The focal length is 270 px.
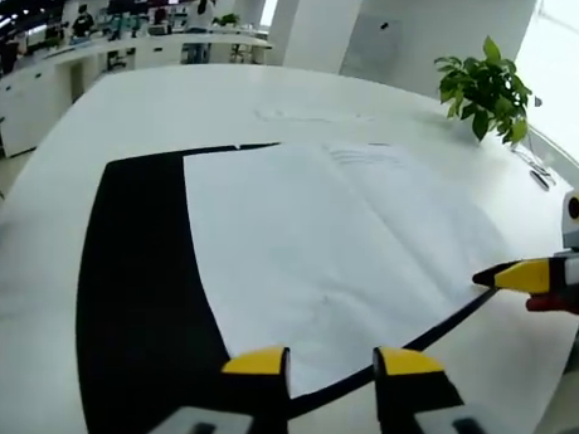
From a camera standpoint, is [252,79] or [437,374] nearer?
[437,374]

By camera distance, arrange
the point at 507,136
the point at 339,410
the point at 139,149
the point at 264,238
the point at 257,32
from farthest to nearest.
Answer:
the point at 257,32 → the point at 507,136 → the point at 139,149 → the point at 264,238 → the point at 339,410

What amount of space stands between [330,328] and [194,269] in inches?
4.45

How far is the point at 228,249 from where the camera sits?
218 millimetres

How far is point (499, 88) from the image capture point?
23.14 inches

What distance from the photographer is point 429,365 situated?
3.22 inches

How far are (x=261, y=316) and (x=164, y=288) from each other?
77mm

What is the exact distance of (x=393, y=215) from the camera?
277mm

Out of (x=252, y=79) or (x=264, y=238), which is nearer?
(x=264, y=238)

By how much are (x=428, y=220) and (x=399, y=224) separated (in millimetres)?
48

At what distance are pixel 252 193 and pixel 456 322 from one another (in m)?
0.239

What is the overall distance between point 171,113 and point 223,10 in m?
7.382

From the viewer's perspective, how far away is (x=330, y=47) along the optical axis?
8.257 feet

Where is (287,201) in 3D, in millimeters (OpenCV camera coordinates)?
(-2, -16, 275)

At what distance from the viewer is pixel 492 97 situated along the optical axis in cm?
59.6

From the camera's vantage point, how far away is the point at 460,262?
233mm

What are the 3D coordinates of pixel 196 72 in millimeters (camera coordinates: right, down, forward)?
(-311, -458, 724)

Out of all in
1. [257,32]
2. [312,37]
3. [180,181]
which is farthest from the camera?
[257,32]

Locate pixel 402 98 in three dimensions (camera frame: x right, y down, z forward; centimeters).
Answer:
(45.2, -50.3, 95.7)

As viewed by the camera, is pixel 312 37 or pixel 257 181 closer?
pixel 257 181

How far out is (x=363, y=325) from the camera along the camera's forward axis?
0.176 m

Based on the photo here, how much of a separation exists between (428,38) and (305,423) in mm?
3223

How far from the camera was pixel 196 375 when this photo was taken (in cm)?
13.8
